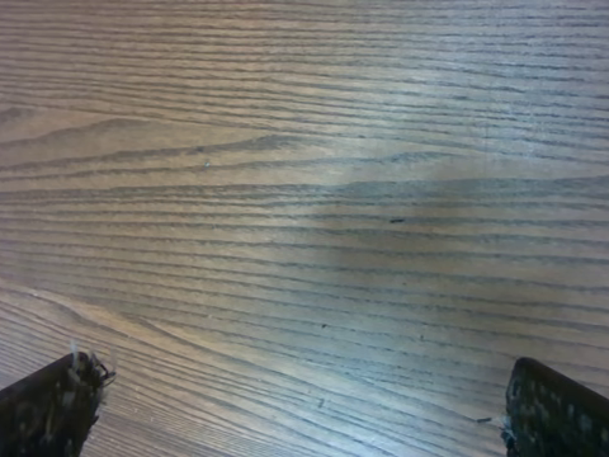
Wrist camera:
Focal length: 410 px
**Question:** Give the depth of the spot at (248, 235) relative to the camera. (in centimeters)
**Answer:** around 22.5 centimeters

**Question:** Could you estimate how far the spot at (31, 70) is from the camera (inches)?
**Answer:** around 10.0 inches

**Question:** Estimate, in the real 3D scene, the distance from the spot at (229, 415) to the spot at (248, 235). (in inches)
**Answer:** around 4.4 inches

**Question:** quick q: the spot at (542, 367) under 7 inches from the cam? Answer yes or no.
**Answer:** yes

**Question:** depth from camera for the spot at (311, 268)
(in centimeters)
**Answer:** around 21.6 centimeters

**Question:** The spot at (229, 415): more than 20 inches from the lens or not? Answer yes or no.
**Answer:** no

